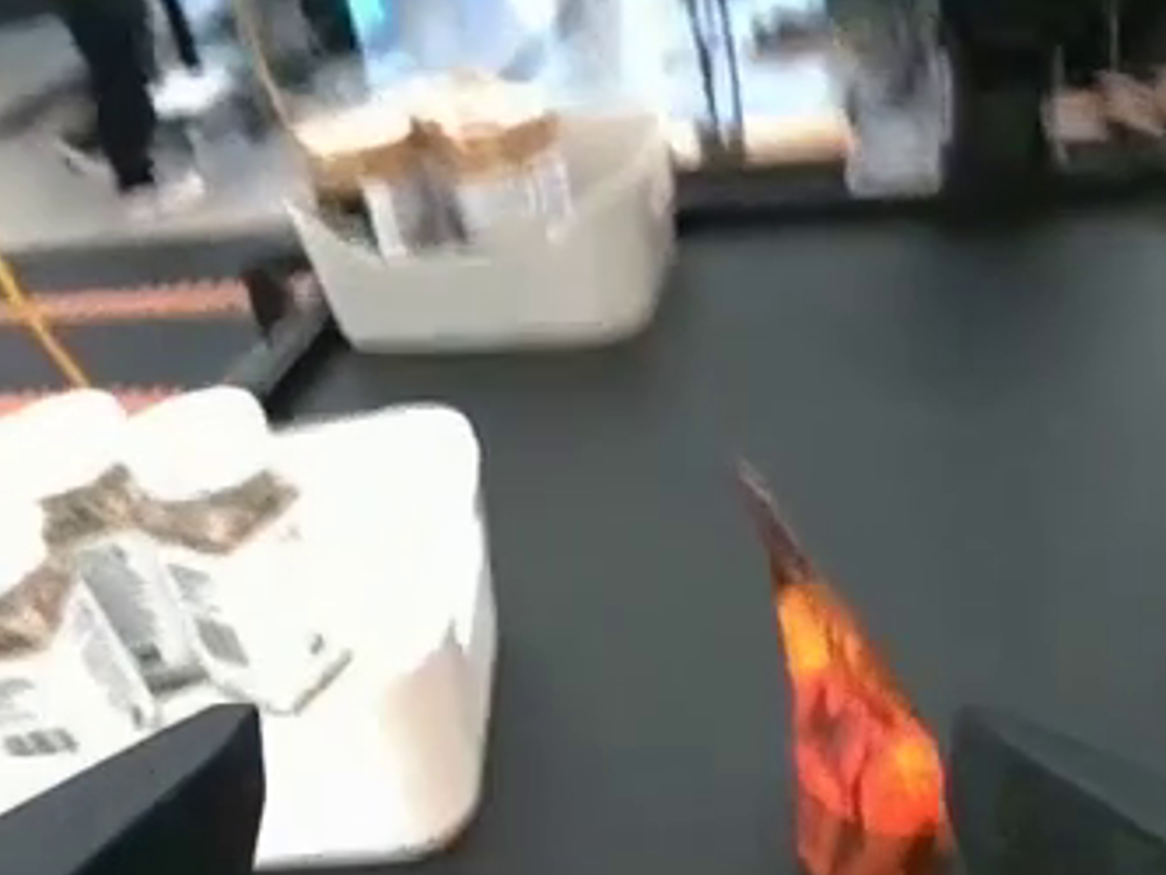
To stop the white lid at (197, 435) from being pushed sideways into the red-orange sachet at (866, 757), which side of the white lid should a stopper go on, left or right, as the camera sees it?
right
Would the centre of the photo get closer to the white lid if the white lid were nudged slightly leftward?
no
